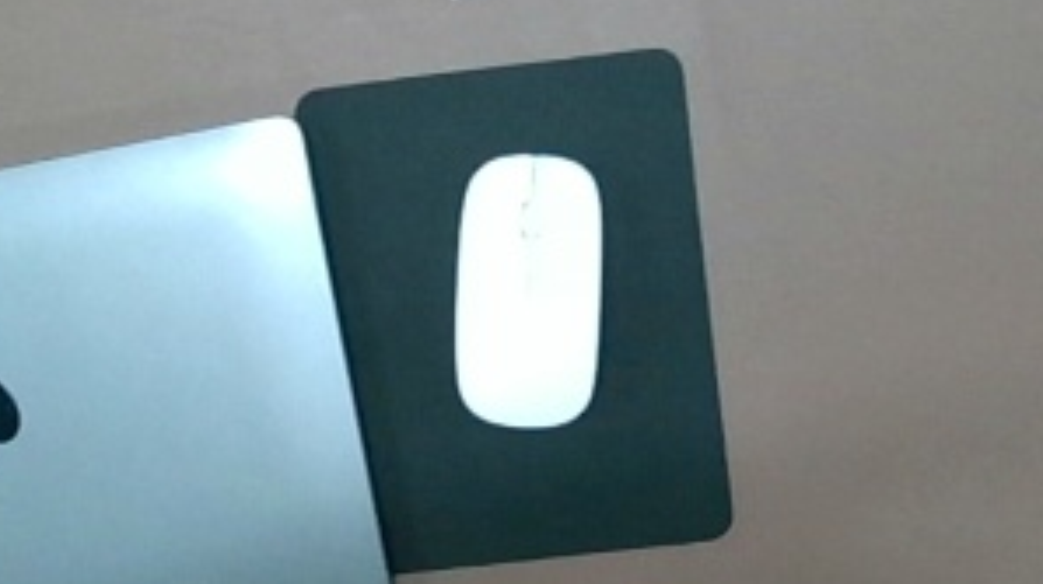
Query: Check whether the width of the white mouse is under 3 cm. Yes or no?
Result: No
Query: What's the span of the white mouse along its longest direction?
Result: About 11 cm
